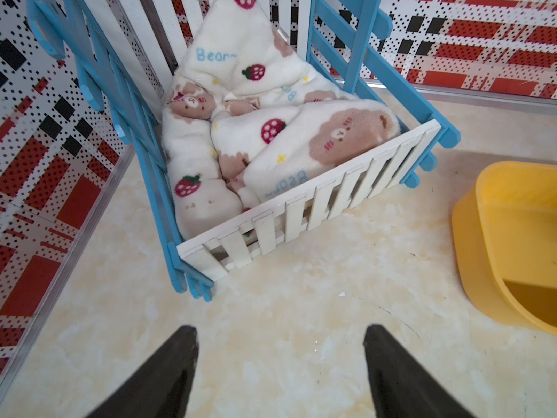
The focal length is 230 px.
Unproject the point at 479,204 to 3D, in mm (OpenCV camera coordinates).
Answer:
(203, -4, 237)

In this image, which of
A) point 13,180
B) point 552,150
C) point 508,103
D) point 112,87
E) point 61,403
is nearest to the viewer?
point 112,87

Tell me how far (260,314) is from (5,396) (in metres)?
0.264

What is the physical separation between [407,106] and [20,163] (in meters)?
0.450

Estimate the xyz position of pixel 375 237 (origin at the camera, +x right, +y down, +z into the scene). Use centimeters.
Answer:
(12.1, 3.3, 29.4)

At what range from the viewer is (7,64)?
245mm

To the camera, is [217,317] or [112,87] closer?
[112,87]

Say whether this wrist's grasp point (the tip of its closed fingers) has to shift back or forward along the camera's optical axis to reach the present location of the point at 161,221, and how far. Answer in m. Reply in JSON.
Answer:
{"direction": "forward", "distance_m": 0.104}

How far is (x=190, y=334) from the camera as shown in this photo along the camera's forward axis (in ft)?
0.301

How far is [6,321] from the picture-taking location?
0.280 meters

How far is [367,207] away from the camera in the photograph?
0.310 metres

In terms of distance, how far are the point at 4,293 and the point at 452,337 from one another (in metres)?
0.505

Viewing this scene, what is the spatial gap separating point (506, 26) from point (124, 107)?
0.528m

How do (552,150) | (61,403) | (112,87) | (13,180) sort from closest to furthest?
(112,87)
(61,403)
(13,180)
(552,150)

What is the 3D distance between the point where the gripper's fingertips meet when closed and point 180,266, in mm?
119

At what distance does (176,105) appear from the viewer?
0.305 metres

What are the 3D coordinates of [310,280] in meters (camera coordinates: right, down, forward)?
(0.037, 0.078, 0.275)

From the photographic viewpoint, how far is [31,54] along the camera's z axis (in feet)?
0.864

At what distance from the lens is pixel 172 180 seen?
10.64 inches

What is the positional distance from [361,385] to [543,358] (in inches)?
7.44

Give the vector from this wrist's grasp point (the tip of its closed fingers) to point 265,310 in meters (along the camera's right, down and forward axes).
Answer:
(-0.014, 0.056, 0.167)

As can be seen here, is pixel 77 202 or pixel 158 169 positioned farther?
pixel 77 202

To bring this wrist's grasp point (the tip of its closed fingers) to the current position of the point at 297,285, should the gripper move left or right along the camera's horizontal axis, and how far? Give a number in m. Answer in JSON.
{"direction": "right", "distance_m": 0.022}

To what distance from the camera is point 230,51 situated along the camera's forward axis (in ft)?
0.988

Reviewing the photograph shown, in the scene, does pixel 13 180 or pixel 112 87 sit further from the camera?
pixel 13 180

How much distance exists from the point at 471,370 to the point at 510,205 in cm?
19.8

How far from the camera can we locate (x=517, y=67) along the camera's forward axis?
0.391 meters
